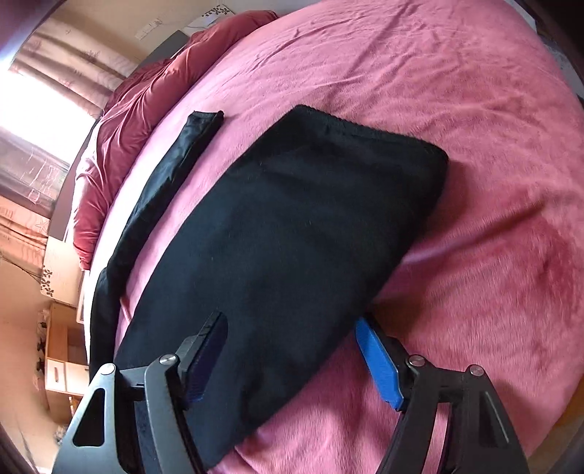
From the lens, the spot at 151,133 is about 28 in away.
The camera sees the spot at 178,315 at a depth of 6 in.
The spot at 330,426 has a depth from the camera of 3 in.
The actual distance between the spot at 178,315 and the spot at 338,217 is close to 5 in.
Between the spot at 257,119 and the spot at 338,217, the one lying at greater depth is the spot at 257,119.
The distance from the spot at 257,119 to the spot at 330,426 is 11 in.
In camera coordinates, the spot at 411,191 has a depth of 4 in.
The camera is separated from the spot at 368,161 by 5 in.
